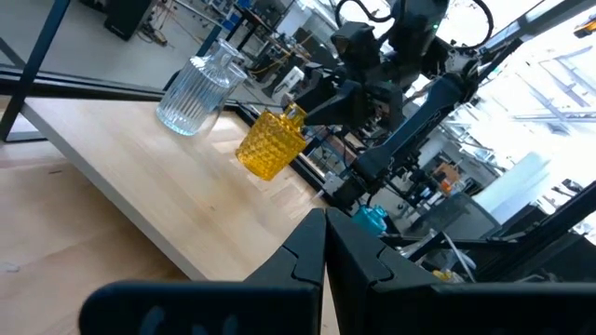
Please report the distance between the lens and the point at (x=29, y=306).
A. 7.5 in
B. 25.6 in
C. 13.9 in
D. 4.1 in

A

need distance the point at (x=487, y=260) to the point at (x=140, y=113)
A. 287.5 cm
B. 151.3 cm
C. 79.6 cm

C

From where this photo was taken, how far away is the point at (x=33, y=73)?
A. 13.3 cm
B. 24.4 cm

B

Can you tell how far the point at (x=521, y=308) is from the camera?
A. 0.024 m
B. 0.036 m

B

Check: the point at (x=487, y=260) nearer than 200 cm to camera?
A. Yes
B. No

A

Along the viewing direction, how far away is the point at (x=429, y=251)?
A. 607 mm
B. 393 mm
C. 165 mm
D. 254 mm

B

